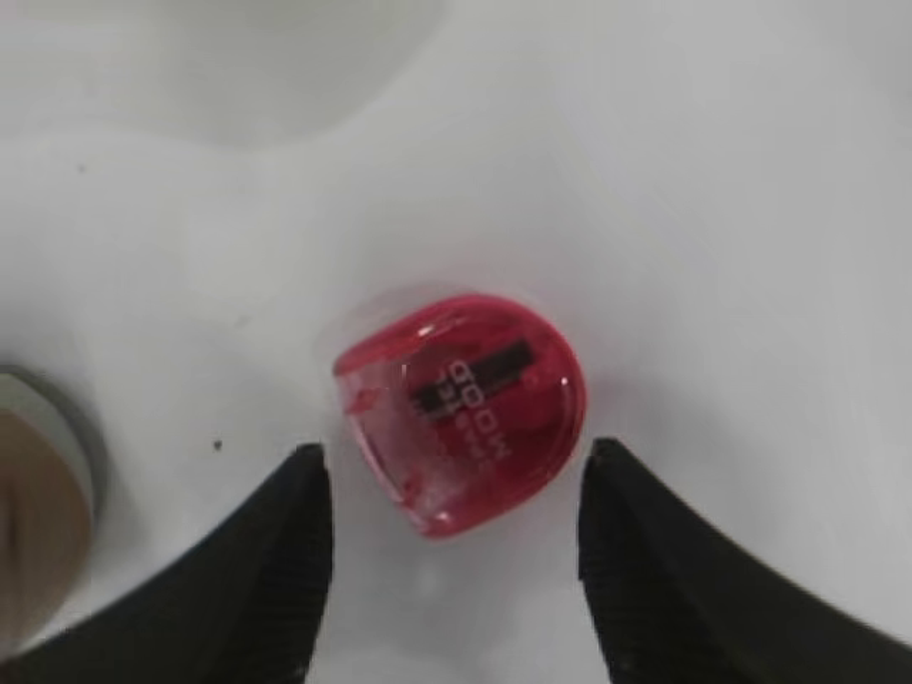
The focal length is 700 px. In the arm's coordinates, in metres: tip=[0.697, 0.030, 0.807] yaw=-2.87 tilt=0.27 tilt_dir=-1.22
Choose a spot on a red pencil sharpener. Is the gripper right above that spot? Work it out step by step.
Red pencil sharpener: pixel (463, 406)
Spot straight below the gripper: (452, 462)
Gap right in the image ≈ 0.002 m
Gap up in the image ≈ 0.010 m
Image right, in the arm's axes = (cos(yaw), sin(yaw)) = (cos(-2.87), sin(-2.87)) = (-0.963, -0.268)
Image up, in the arm's axes = (-sin(yaw), cos(yaw)) = (0.268, -0.963)
Move = gap right × image right + gap up × image up = 0.002 × (-0.963, -0.268) + 0.010 × (0.268, -0.963) = (0.001, -0.010) m
Target = tip + move = (0.697, 0.030) + (0.001, -0.010) = (0.698, 0.020) m
Length of the move = √(0.001² + (-0.010)²) = 0.010 m
Lined up (within 0.02 m)? 0.010 < 0.02, so yes
